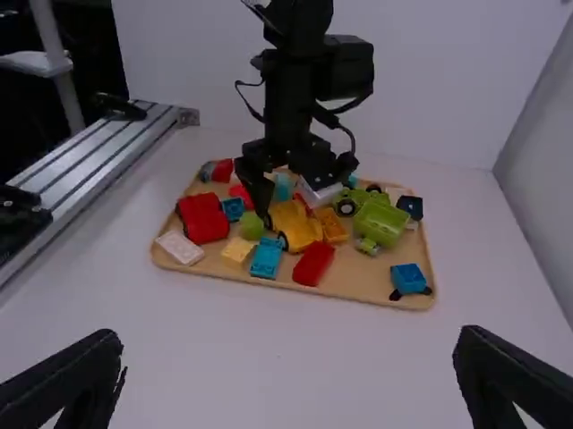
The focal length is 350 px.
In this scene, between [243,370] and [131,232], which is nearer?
[243,370]

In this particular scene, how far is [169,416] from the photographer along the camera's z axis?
1.051ft

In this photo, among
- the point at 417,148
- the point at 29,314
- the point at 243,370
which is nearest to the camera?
the point at 243,370

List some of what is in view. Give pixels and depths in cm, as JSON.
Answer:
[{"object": "wooden tray", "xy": [357, 290], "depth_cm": 44.7}]

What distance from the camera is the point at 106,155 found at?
1.917 ft

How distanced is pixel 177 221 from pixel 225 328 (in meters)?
0.195

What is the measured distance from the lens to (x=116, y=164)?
1.864 feet

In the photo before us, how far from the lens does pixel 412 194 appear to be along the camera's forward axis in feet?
2.021

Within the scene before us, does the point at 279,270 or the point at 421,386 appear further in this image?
the point at 279,270

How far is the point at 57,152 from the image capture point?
0.577 m

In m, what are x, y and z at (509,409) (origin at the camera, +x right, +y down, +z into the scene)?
(0.051, 0.044, 0.080)

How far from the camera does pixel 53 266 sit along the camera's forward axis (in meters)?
0.441

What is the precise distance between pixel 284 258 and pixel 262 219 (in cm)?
6.5

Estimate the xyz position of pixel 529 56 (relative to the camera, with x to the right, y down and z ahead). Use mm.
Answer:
(407, -273, 585)

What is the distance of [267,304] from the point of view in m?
0.424

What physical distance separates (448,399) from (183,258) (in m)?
0.339

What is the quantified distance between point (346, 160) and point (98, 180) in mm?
371

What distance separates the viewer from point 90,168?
0.550 m
